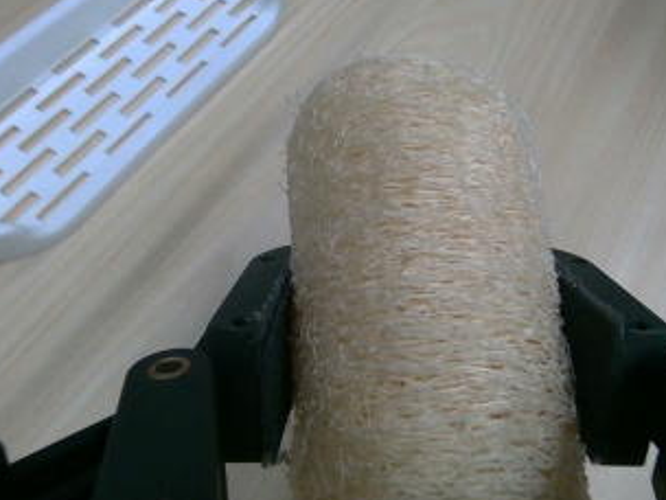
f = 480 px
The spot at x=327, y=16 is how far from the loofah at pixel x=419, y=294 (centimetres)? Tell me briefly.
About 18.6 centimeters apart.

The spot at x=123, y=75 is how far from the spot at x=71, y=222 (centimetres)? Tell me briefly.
About 6.6 centimeters apart.

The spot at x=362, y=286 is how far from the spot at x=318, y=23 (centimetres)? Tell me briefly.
About 18.0 centimeters apart.

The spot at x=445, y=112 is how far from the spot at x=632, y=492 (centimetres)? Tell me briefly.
About 12.6 centimeters apart.

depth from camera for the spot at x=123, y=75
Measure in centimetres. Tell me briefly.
Around 19.6 centimeters.

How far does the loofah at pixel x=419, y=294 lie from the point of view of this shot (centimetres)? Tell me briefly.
It's about 5.7 centimeters away.

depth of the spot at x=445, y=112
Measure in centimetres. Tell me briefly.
About 6.3 centimeters.

